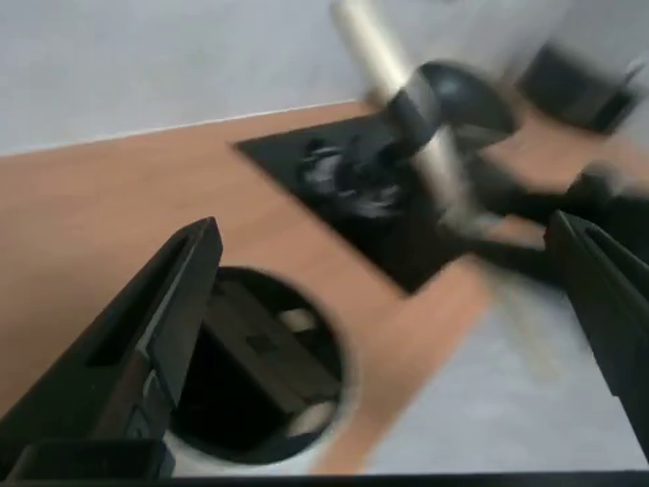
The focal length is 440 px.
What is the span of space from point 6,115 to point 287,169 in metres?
0.40

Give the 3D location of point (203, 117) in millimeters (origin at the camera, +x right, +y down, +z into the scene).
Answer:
(-219, -228, 808)

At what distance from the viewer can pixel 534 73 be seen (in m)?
1.50

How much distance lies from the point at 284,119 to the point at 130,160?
371 millimetres

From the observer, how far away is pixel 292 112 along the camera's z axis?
3.163ft

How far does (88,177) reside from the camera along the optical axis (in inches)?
23.14

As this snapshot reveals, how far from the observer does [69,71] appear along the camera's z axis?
0.59 meters

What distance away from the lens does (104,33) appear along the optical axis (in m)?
0.59

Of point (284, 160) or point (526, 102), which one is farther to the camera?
point (526, 102)

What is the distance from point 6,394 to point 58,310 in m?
0.09

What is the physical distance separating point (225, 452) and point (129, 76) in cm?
61.7

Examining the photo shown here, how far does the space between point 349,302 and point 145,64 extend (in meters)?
0.46

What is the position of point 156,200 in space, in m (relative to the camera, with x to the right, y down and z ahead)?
(-0.228, -0.057, 0.606)

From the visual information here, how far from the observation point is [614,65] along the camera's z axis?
4.926 feet

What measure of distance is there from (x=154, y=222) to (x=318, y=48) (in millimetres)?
503

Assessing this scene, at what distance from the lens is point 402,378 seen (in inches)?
21.60

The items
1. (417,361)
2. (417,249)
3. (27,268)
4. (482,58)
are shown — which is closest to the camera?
(27,268)

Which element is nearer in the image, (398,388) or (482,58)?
(398,388)

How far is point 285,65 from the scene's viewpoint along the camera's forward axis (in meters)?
0.87

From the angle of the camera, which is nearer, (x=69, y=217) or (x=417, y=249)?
(x=69, y=217)

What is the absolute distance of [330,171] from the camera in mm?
808

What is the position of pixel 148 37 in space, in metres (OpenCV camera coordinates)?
(-0.252, -0.295, 0.641)

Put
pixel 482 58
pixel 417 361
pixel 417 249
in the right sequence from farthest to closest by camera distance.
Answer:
pixel 482 58 > pixel 417 249 > pixel 417 361
